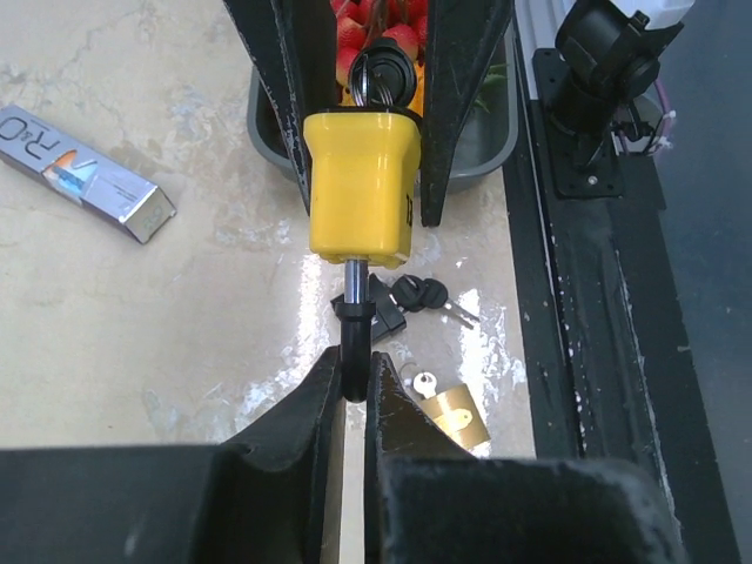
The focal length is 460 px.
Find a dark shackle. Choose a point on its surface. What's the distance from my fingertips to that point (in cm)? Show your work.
Where the fingertips would meet: at (358, 361), depth ≈ 14.8 cm
Dark shackle: at (356, 341), depth ≈ 12.4 cm
Forward = object depth - fingertip depth = 12.4 - 14.8 = -2.4 cm
Right of the fingertips ≈ 0.1 cm
Down from the fingertips ≈ -0.9 cm
Straight-line distance = sqrt(forward^2 + right^2 + down^2) = sqrt((-2.4)^2 + 0.1^2 + (-0.9)^2) = 2.6 cm
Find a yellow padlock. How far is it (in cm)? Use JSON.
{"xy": [357, 182], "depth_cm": 11.4}
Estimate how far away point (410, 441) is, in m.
0.078
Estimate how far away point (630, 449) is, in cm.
38.5
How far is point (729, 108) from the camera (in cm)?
51.3
